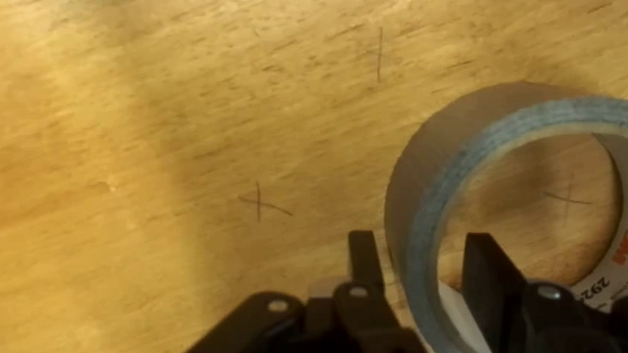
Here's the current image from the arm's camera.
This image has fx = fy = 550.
What depth does the camera see the point at (x=301, y=62) at, in cm? Answer: 18.5 cm
What depth does the camera see the point at (x=294, y=166) at, in cm? Answer: 19.4 cm
What depth does the camera see the point at (x=223, y=314) at, in cm? Answer: 20.8 cm
What depth does the camera see the point at (x=289, y=159) at, in cm? Answer: 19.3 cm
What depth does the camera see the point at (x=526, y=183) at, in cm? Answer: 19.5 cm
What depth does the camera see the point at (x=369, y=30) at, in cm? Answer: 18.2 cm
Say the depth of the point at (x=11, y=10). [cm] Answer: 18.2 cm
How far apart are the point at (x=301, y=62) and the point at (x=294, y=166) in real space, point to point, in cm? Answer: 3.6 cm
